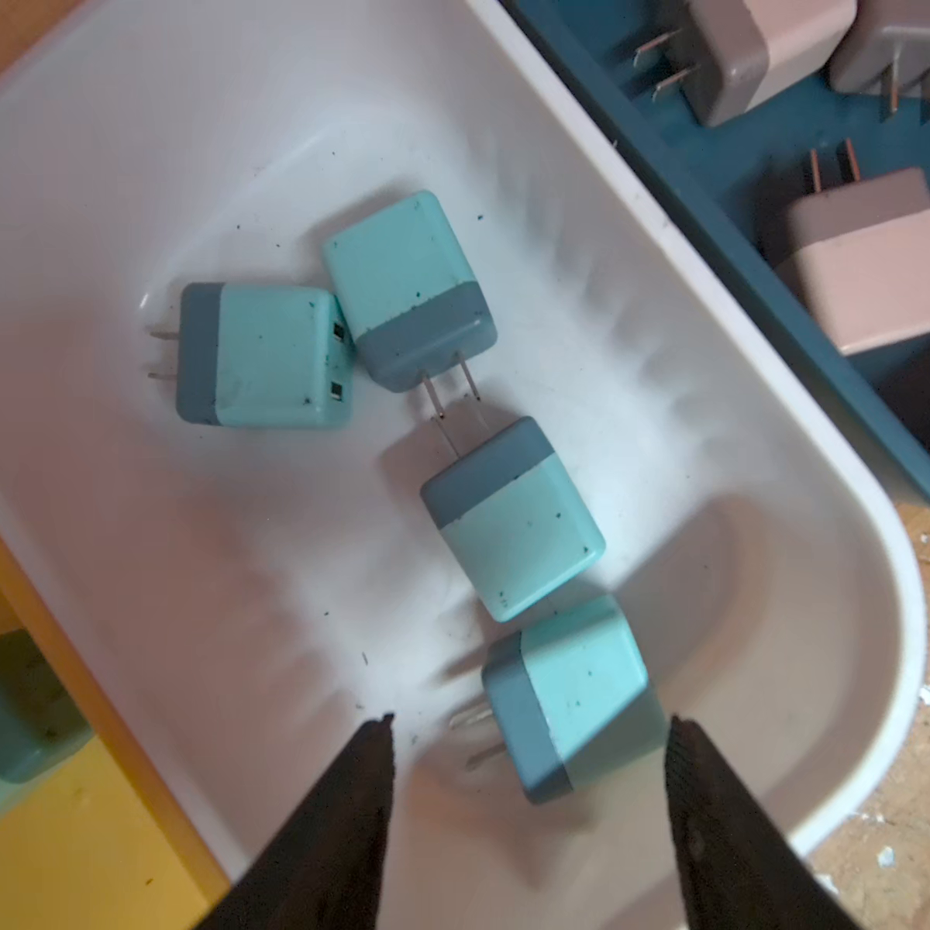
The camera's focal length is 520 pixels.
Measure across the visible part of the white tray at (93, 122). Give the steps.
True size ≈ 16.4 cm
Edges: (106, 693), (684, 242)
Apparent size = √((684 - 106)² + (693 - 242)²) = 733 px
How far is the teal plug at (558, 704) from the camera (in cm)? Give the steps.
True size ≈ 4.6 cm
Edges: (499, 729), (645, 668)
Apparent size = √((645 - 499)² + (729 - 668)²) = 158 px
Distance = focal length · true size / apparent size = 520 · 4.6 / 158 = 15.1 cm
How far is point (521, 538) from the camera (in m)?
0.155
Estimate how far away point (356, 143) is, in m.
0.184
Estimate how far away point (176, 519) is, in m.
0.176
